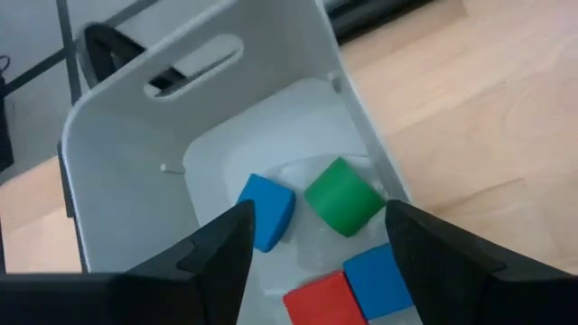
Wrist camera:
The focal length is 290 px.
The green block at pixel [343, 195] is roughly 3.6 cm across.
